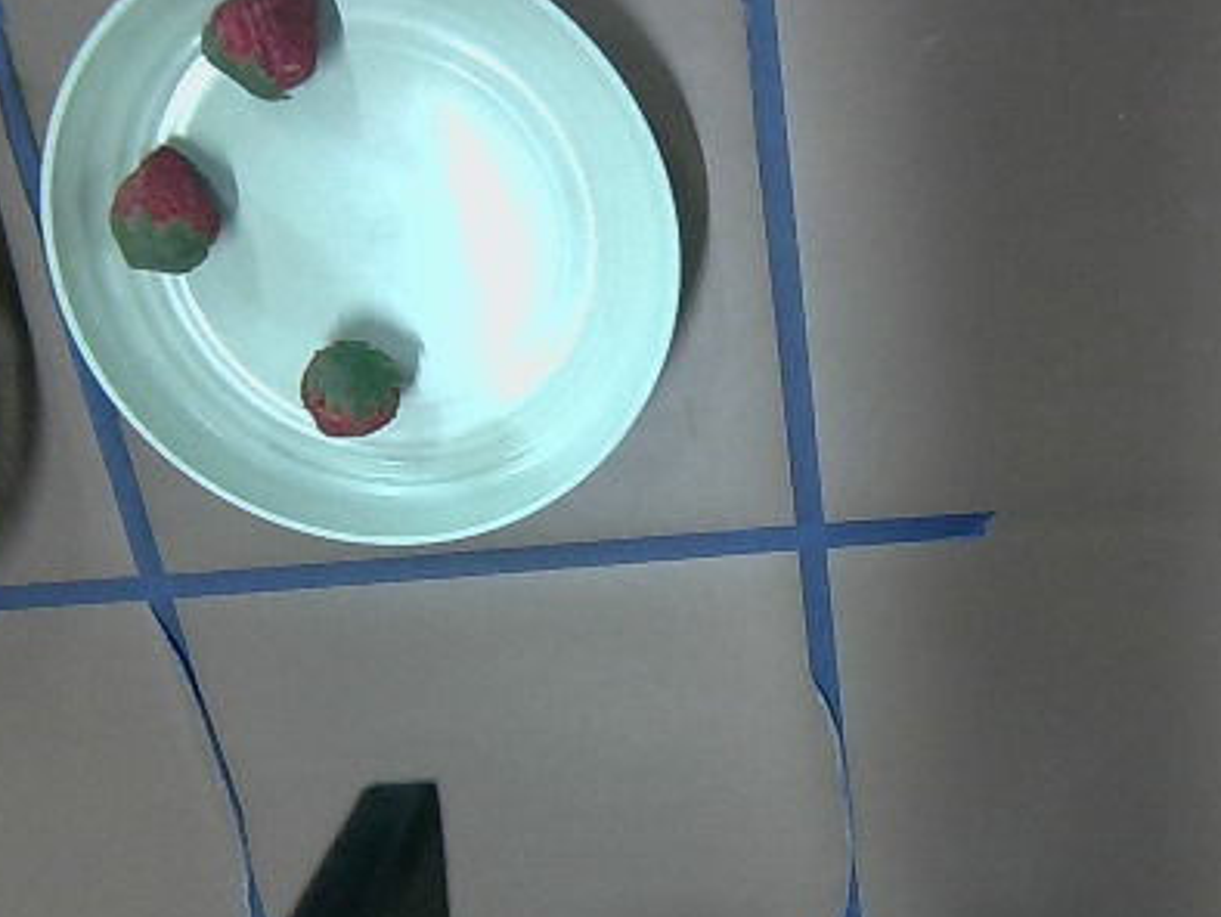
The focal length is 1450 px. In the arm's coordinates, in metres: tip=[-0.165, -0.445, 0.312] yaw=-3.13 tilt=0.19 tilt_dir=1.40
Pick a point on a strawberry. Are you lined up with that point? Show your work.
Strawberry: pixel (261, 35)
Spot straight below the gripper: (861, 189)
Error right in the picture ≈ -0.170 m
Error up in the picture ≈ 0.053 m
Picture right, in the arm's axes = (cos(yaw), sin(yaw)) = (cos(-3.13), sin(-3.13)) = (-1.000, -0.012)
Picture up, in the arm's axes = (-sin(yaw), cos(yaw)) = (0.012, -1.000)
Move = error right × picture right + error up × picture up = -0.170 × (-1.000, -0.012) + 0.053 × (0.012, -1.000) = (0.171, -0.051) m
New position = tip + move = (-0.165, -0.445) + (0.171, -0.051) = (0.006, -0.496) m
Distance to move = √(0.171² + (-0.051)²) = 0.178 m
Lined up (within 0.02 m)? 0.178 ≥ 0.02, so no
